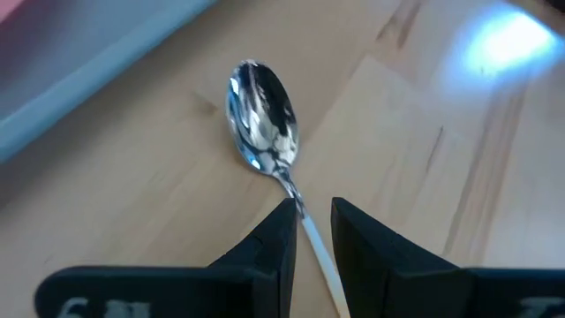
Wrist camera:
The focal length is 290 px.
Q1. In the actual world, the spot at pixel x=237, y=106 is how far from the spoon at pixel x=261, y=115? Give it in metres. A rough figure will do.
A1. 0.01 m

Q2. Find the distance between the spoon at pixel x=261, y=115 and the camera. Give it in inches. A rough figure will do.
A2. 5 in

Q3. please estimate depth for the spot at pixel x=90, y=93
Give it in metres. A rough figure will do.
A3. 0.11 m

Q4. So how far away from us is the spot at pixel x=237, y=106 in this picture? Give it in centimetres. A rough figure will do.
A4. 13 cm

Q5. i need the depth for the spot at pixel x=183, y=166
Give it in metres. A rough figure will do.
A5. 0.13 m

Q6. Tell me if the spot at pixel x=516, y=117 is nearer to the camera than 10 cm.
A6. nope

